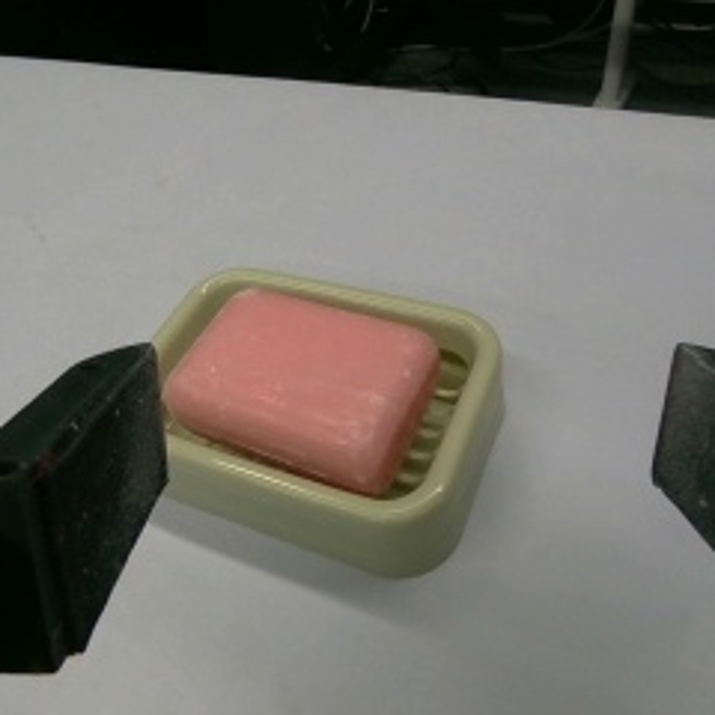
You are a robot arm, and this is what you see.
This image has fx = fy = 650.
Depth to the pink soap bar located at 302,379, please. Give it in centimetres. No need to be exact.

About 20cm from the camera.

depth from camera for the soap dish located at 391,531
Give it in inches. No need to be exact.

Depth: 7in.

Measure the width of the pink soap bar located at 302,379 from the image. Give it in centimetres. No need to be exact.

Around 5cm across.

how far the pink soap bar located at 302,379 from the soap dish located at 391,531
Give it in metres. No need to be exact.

Best guess: 0.05m.

